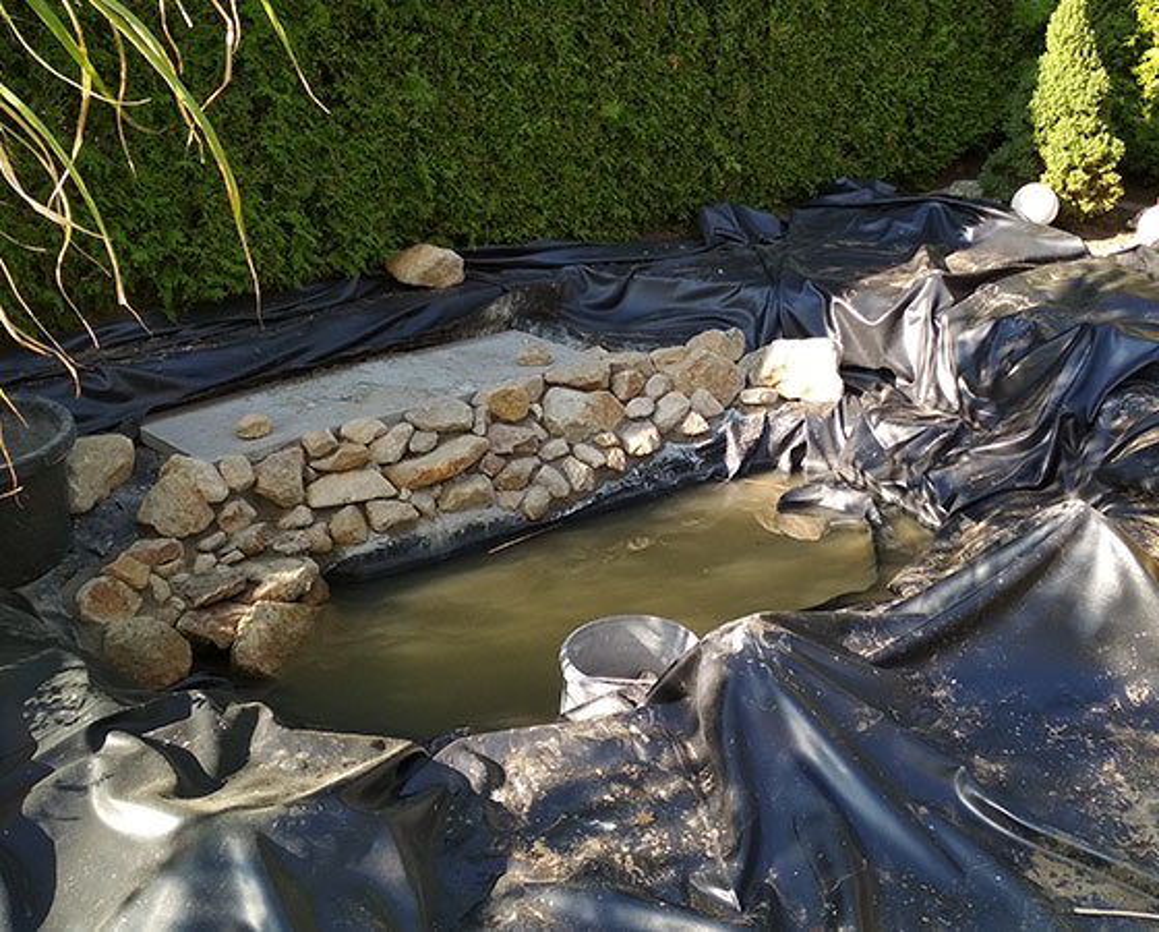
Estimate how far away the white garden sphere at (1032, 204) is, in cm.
748.8
